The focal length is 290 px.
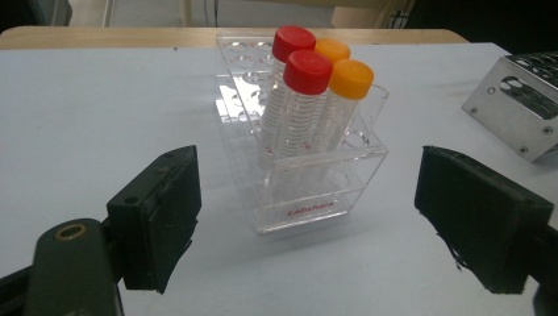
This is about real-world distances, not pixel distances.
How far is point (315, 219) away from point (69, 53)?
0.319 metres

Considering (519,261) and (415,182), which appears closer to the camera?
(519,261)

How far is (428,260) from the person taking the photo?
212 mm

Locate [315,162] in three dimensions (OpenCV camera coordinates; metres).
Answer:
(0.021, 0.003, 0.162)

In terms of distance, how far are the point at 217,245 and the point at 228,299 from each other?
3.6 cm

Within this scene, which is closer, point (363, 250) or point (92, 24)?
point (363, 250)

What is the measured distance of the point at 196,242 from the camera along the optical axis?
7.56 inches

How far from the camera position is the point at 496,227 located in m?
0.070

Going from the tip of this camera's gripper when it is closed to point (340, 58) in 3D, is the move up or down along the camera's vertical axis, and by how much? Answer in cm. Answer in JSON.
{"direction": "up", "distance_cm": 5.3}

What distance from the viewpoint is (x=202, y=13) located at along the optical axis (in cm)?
152.3

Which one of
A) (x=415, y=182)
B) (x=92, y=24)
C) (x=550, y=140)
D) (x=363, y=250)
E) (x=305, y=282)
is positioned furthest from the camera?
(x=92, y=24)

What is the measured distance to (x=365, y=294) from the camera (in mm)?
187

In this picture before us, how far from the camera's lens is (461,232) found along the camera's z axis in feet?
0.267

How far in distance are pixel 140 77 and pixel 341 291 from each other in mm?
284

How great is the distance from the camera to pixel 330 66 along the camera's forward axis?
4.94 inches

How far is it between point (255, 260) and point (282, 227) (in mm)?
30

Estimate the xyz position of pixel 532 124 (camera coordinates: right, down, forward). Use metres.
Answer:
(0.274, -0.036, 0.306)

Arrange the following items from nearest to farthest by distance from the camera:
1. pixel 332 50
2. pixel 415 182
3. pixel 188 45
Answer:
pixel 332 50 < pixel 415 182 < pixel 188 45

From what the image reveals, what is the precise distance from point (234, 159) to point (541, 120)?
321 millimetres

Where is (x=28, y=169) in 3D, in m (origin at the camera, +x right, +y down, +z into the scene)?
(-0.184, 0.008, 0.208)

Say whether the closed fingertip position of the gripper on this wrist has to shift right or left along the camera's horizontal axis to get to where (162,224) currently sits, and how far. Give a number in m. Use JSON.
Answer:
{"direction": "left", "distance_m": 0.038}

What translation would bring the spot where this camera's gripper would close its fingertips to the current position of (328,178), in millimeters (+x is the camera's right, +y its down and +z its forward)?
(21, 11, 69)

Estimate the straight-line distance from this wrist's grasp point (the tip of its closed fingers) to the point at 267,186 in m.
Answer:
0.056

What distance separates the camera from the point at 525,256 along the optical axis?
6.7 centimetres

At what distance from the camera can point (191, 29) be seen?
0.437m

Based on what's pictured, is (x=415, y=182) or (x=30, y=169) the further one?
(x=415, y=182)

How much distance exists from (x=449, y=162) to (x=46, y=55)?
385 millimetres
